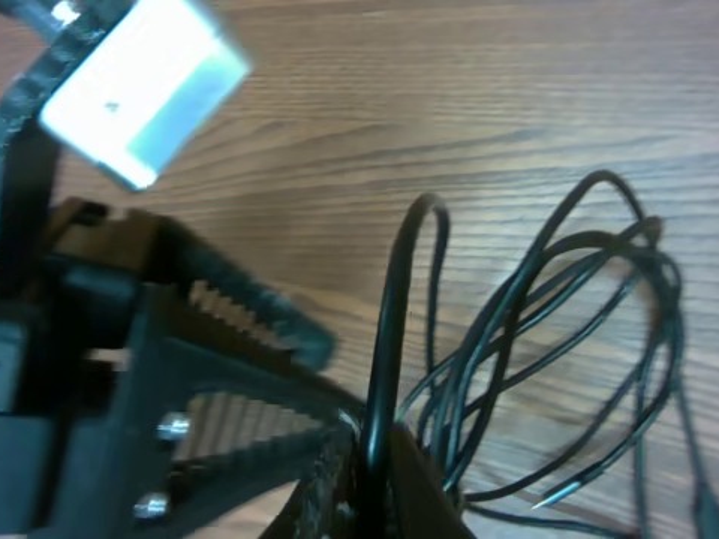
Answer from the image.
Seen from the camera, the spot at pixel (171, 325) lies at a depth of 10.2 cm.
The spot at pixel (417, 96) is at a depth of 32.6 cm.
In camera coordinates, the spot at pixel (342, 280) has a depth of 33.7 cm.
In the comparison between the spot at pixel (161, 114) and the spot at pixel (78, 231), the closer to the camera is the spot at pixel (161, 114).
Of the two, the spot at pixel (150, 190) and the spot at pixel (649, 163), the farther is the spot at pixel (150, 190).
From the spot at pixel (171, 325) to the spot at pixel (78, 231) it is 4.9 cm.
